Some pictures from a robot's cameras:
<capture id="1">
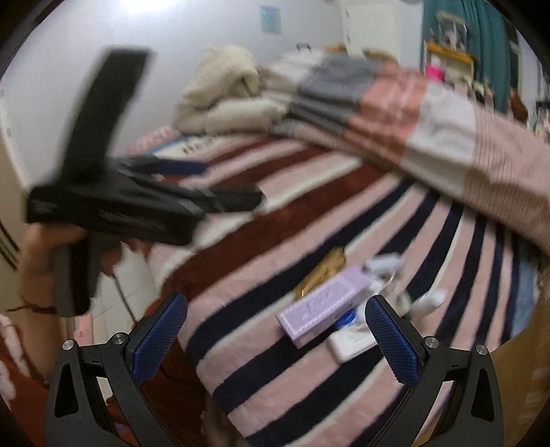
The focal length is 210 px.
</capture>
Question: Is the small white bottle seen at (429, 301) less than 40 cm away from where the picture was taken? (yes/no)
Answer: yes

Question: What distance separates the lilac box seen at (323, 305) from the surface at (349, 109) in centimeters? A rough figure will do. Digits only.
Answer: 49

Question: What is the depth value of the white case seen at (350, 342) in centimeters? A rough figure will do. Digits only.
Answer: 19

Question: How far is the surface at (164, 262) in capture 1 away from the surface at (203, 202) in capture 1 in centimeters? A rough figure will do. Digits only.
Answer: 23

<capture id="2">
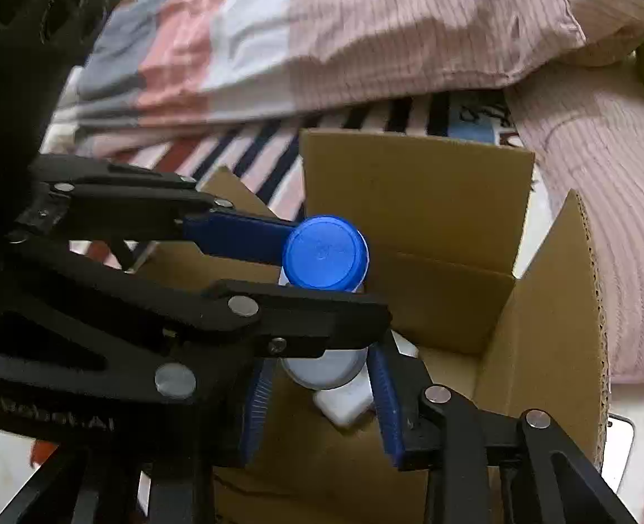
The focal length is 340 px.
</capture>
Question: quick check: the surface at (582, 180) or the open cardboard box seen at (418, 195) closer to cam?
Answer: open cardboard box seen at (418, 195)

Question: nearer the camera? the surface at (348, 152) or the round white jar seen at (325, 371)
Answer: round white jar seen at (325, 371)

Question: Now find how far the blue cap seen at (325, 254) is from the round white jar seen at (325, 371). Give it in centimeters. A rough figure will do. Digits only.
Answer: 4

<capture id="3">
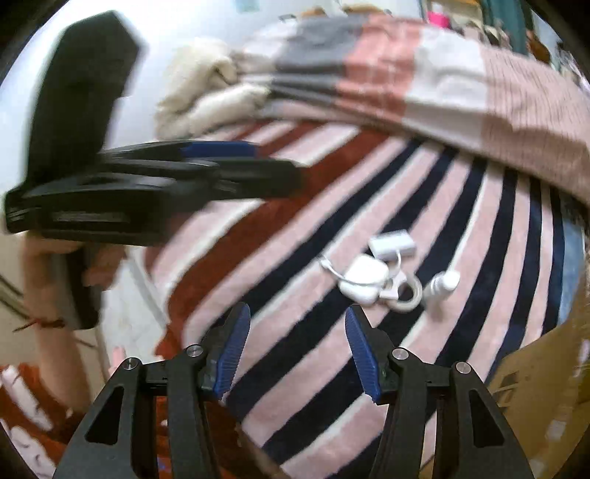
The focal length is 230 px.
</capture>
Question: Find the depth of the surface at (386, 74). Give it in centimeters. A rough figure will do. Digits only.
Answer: 33

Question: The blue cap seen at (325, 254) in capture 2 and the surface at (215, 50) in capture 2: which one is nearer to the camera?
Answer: blue cap seen at (325, 254) in capture 2

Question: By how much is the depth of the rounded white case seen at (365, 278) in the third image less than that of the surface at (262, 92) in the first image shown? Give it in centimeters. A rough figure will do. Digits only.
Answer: 39

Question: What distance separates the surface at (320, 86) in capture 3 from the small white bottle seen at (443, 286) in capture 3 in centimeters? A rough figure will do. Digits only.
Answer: 48

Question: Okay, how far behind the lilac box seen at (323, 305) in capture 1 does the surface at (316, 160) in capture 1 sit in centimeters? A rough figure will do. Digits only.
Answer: 28

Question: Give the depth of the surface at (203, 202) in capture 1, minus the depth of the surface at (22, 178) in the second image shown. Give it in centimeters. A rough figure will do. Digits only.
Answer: 4

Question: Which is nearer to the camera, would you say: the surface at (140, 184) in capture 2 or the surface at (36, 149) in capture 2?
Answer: surface at (36, 149) in capture 2

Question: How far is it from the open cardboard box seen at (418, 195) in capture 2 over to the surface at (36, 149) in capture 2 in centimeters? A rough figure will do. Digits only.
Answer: 17

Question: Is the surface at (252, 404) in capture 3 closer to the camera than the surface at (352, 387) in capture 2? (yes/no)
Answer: yes

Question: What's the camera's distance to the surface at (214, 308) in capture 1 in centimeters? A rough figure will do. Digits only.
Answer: 24

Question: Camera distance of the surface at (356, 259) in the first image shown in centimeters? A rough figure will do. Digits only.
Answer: 28

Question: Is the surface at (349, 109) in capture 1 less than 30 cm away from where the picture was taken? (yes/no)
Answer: no

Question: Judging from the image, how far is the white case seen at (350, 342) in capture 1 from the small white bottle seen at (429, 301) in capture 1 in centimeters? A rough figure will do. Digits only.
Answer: 10

